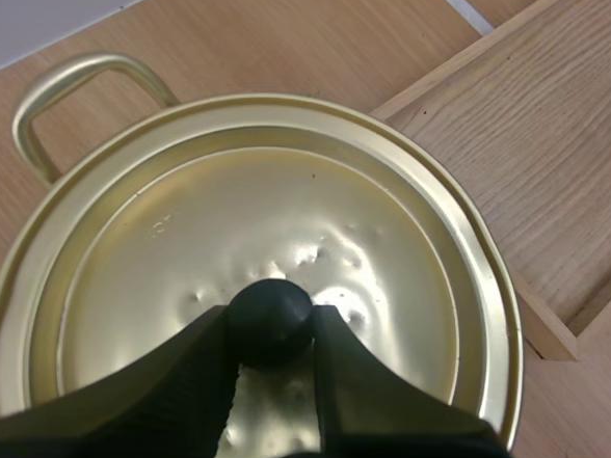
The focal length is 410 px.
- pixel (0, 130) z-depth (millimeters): 213
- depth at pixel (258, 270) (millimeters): 136
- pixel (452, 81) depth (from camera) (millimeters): 240
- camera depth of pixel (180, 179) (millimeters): 142
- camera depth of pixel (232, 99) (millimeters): 145
